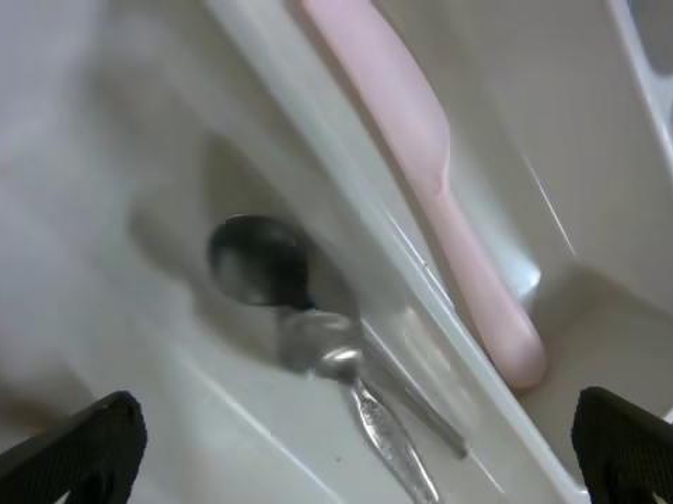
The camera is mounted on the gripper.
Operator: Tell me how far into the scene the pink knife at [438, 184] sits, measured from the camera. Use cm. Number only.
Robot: 15.6
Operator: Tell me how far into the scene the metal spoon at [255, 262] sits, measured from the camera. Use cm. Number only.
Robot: 14.4
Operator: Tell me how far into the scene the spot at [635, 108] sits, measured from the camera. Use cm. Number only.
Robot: 11.5
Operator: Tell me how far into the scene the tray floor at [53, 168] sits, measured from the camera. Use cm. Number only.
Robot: 12.2
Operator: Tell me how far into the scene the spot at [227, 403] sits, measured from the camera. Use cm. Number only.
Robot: 15.3
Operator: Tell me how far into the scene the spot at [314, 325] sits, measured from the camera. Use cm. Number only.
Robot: 15.5
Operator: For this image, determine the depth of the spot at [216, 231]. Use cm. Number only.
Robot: 13.9
